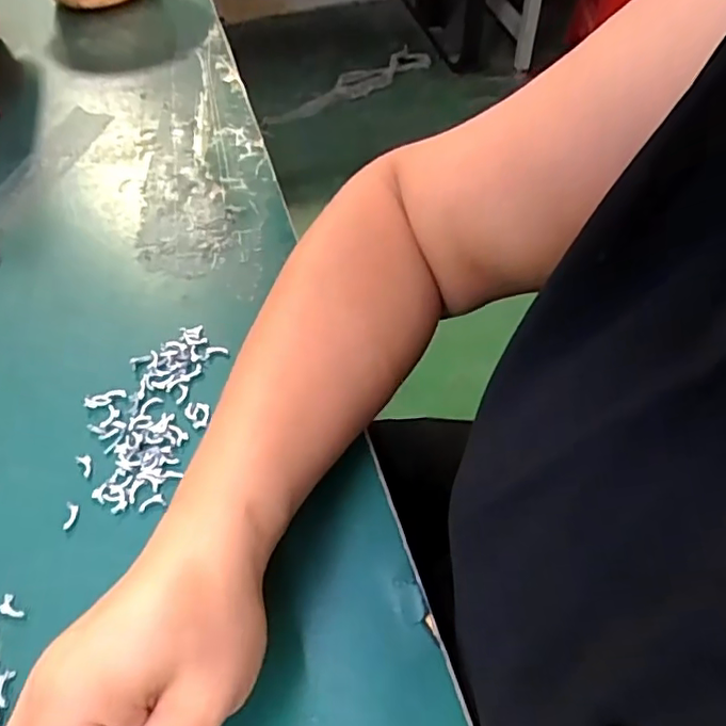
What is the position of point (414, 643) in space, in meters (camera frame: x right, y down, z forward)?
(0.021, 0.116, 0.250)

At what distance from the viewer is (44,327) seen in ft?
1.22

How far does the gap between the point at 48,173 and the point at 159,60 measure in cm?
18.7

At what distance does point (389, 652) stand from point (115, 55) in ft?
1.90

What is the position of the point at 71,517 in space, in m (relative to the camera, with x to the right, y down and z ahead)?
(-0.140, 0.075, 0.290)

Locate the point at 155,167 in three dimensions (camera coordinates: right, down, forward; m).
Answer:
(-0.160, -0.149, 0.464)

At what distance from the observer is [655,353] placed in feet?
0.63

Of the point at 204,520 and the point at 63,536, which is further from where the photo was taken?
the point at 63,536

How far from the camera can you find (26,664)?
0.830ft

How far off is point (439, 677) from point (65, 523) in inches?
7.30

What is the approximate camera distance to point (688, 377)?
18.1cm

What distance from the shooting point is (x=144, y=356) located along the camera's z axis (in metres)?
0.35

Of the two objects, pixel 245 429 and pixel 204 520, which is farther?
pixel 245 429

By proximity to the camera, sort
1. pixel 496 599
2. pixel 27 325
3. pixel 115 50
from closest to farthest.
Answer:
pixel 496 599 → pixel 27 325 → pixel 115 50

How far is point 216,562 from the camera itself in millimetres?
206

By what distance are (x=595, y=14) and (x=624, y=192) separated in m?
2.12

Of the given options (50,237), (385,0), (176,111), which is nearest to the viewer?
(50,237)

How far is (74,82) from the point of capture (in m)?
0.55

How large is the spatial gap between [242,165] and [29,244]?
0.16m

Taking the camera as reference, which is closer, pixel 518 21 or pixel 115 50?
pixel 115 50

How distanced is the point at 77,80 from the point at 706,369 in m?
0.57

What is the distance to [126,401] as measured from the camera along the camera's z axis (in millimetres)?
332

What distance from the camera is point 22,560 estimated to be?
0.28 m
